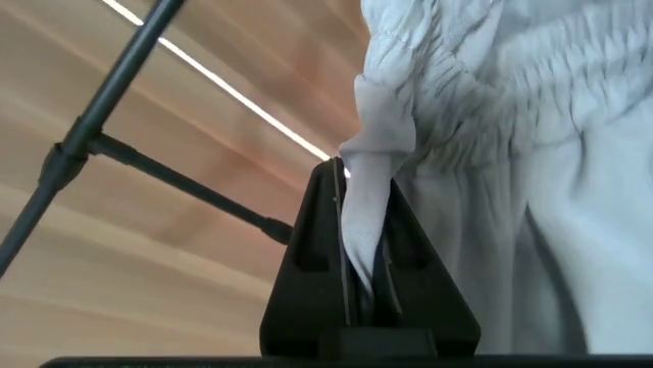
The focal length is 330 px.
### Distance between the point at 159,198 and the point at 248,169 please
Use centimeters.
20.3 cm

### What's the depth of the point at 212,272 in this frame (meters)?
0.881 m

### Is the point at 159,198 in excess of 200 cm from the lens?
No

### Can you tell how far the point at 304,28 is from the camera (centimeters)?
65.2 cm

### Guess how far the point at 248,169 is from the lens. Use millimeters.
775 mm

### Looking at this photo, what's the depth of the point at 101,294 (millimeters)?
791 mm

